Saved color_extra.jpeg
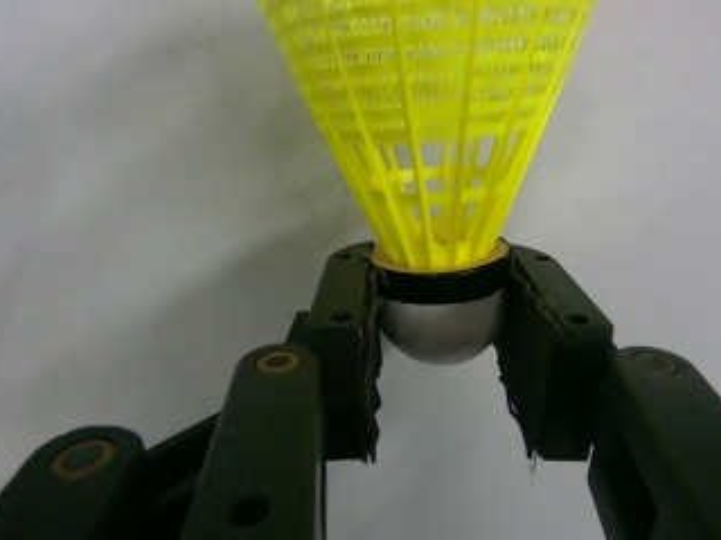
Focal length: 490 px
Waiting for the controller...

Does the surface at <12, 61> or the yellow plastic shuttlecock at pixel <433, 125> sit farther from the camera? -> The surface at <12, 61>
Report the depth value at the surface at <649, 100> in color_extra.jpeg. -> Approximately 5.6 inches
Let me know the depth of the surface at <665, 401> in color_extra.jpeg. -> Approximately 2.3 inches
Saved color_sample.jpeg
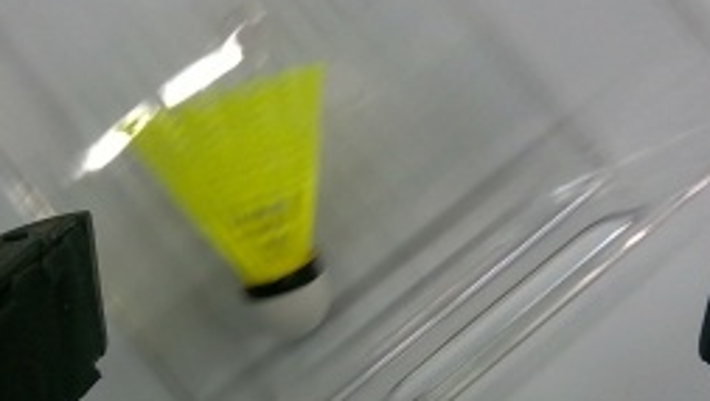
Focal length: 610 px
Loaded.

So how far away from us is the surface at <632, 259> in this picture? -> Approximately 8.8 inches
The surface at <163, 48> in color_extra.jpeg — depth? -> Approximately 4.8 inches
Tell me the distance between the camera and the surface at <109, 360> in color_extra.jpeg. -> Approximately 4.9 inches
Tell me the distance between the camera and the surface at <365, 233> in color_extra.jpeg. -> Approximately 5.2 inches
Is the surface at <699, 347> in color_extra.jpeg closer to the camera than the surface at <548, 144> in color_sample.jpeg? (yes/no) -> Yes
